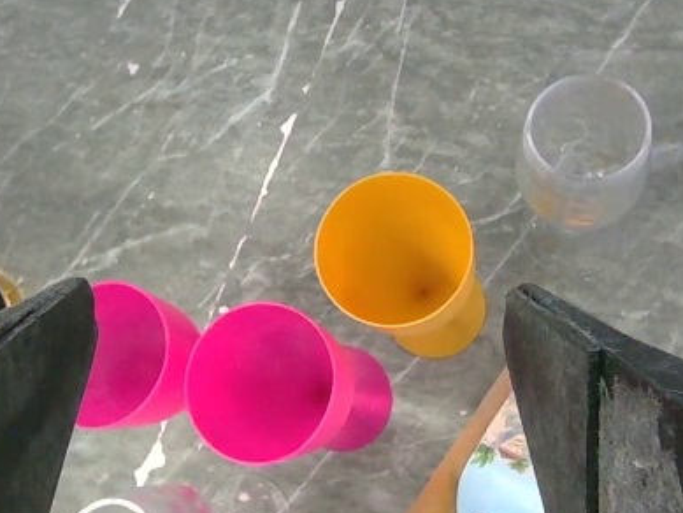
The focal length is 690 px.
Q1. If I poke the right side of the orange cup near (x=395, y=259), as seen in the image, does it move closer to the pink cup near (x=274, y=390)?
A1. yes

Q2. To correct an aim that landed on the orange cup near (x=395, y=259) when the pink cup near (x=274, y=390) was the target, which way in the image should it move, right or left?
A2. left

